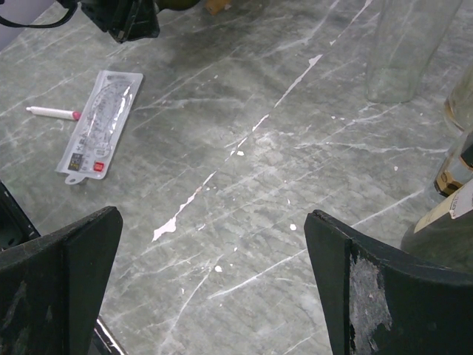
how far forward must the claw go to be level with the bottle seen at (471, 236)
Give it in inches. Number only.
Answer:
0.4
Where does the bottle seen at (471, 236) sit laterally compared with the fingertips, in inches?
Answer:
right by 5.8
